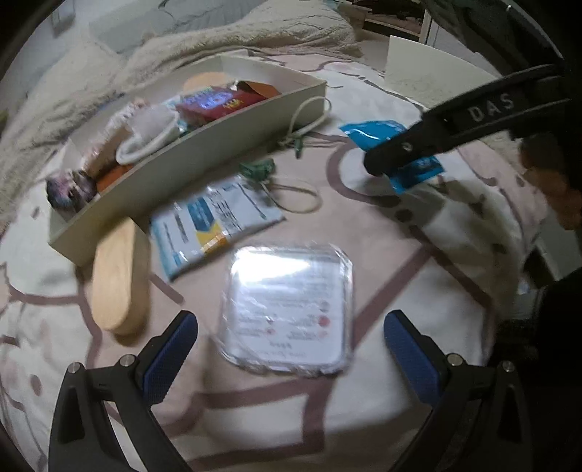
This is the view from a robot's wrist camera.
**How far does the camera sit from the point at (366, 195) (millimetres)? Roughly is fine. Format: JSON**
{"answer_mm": 169}

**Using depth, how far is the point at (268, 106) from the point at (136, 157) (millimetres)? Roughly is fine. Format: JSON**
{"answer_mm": 130}

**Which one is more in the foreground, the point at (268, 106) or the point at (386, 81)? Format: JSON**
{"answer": "point at (268, 106)"}

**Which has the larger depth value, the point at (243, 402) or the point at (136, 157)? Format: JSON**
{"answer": "point at (136, 157)"}

